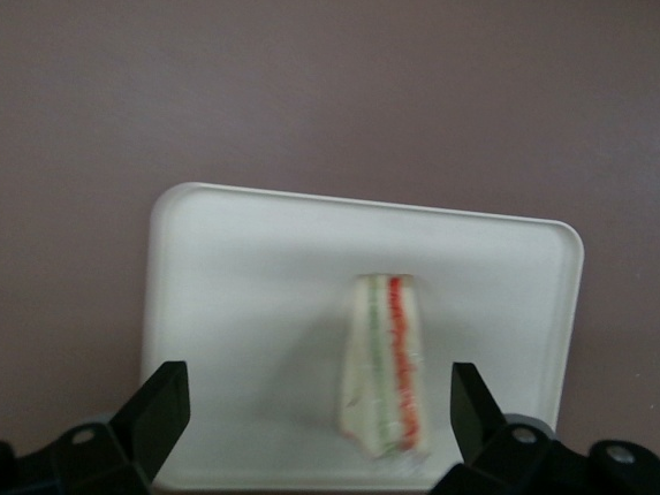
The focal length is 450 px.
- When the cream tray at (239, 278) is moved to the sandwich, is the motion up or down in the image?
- down
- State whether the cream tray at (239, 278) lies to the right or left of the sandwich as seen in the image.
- left
